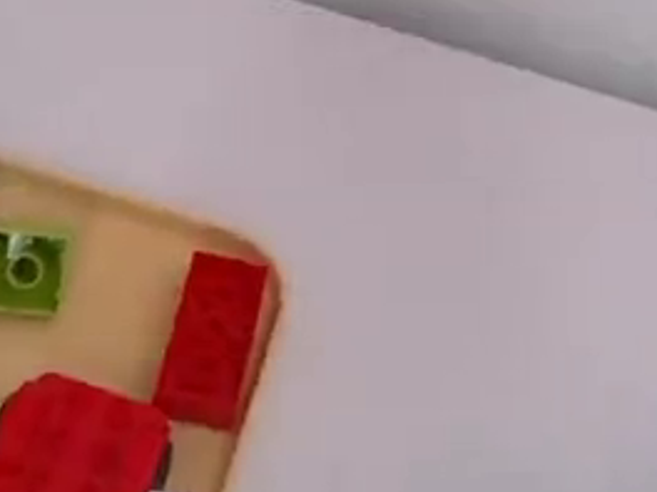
> Determine whether the red block at pixel (x=202, y=369) is narrower than 61mm.
yes
> Tell me the distance from the viewpoint to the red block at pixel (x=202, y=369). Measure in millimeters. Answer in a sentence.
The estimated depth of the red block at pixel (x=202, y=369) from the camera is 365mm.
> longest dimension the red block at pixel (x=202, y=369)
Measure in millimeters. Answer in a sentence.
The true length of the red block at pixel (x=202, y=369), not its pixel size, is 65mm.
